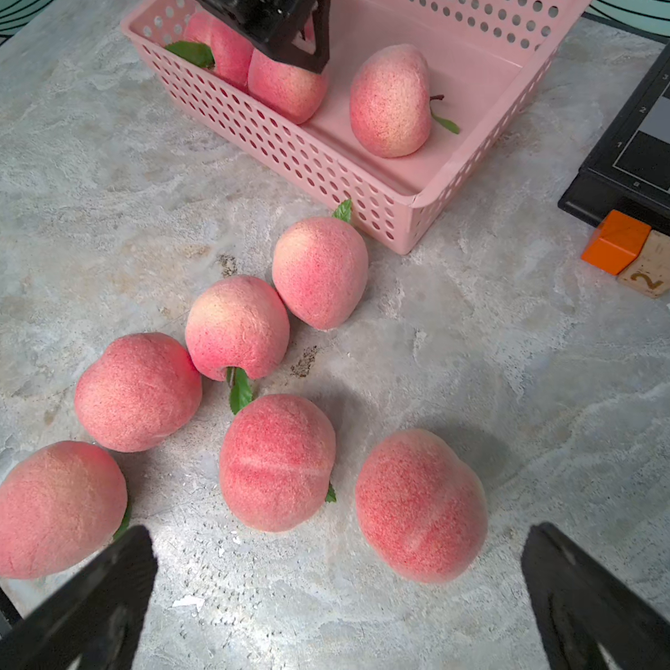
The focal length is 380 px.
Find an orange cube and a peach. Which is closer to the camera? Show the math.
Orange cube: at (616, 242), depth ≈ 28.0 cm
Peach: at (421, 504), depth ≈ 20.1 cm
Depths: 20.1 < 28.0
Closer to the camera: peach
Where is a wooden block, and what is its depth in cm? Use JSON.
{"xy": [654, 272], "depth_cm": 27.3}
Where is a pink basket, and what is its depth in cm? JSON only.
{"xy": [489, 40], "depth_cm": 38.1}
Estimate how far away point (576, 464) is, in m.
0.263
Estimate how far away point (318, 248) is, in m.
0.263
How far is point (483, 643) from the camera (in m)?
0.239
